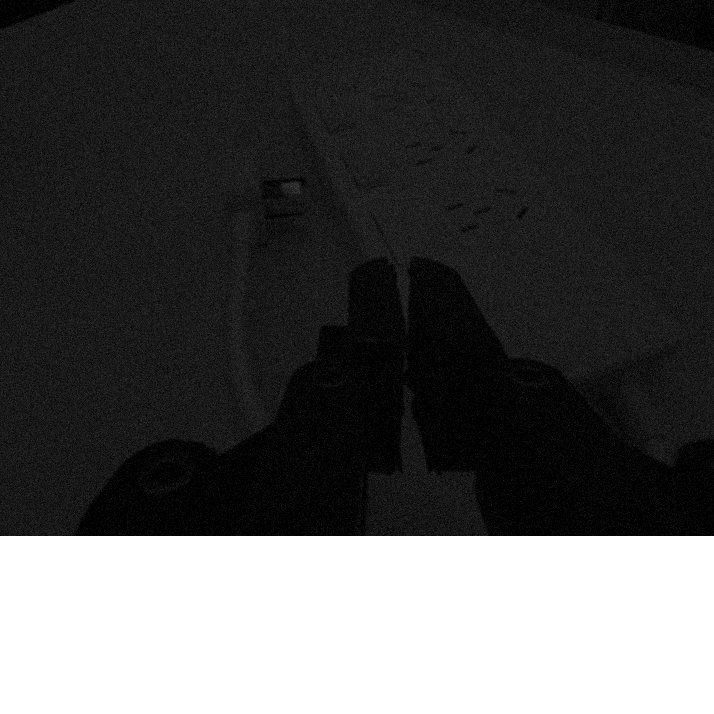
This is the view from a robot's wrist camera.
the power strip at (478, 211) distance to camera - 20 centimetres
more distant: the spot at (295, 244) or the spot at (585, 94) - the spot at (585, 94)
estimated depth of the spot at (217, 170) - 27 centimetres
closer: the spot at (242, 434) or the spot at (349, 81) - the spot at (242, 434)
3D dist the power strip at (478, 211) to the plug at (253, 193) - 9 centimetres
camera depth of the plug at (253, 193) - 20 centimetres
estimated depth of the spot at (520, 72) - 31 centimetres
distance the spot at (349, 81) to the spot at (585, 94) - 14 centimetres
